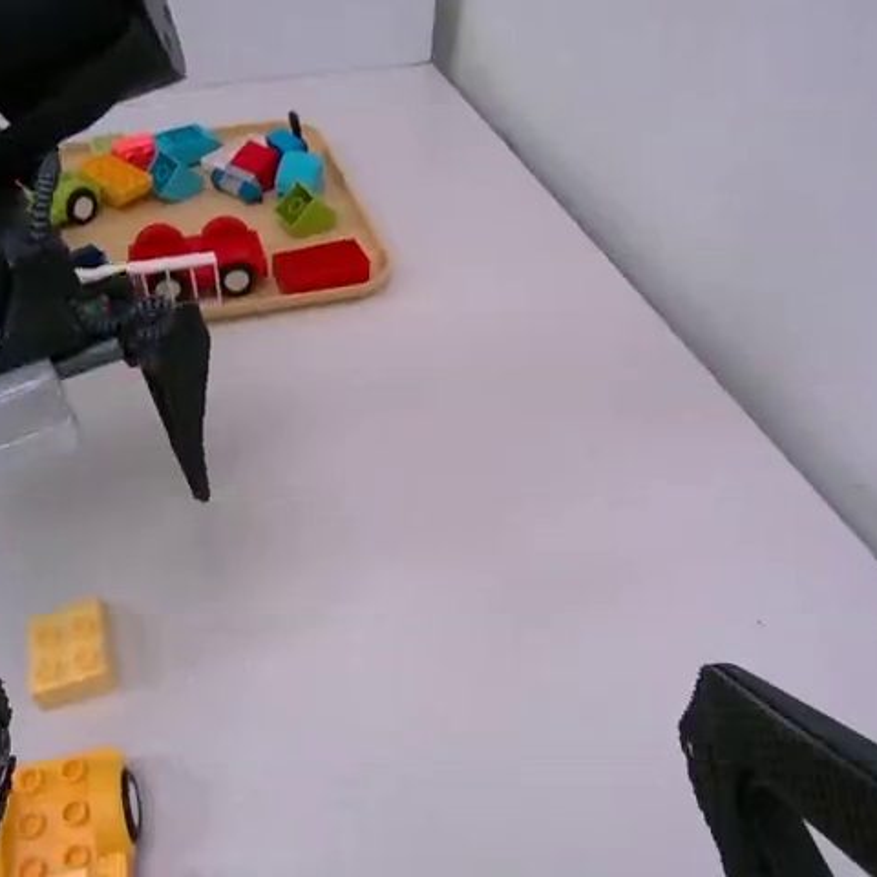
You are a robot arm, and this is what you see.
### Camera's-eye view: which sideways move, left or right, would risk hitting the yellow block @ (x=72, y=662)?
Left.

### Nudge the yellow block @ (x=72, y=662) a little rightward in the picture: are the red block @ (x=338, y=264) and the yellow block @ (x=72, y=662) then closer together or further apart?
Closer together.

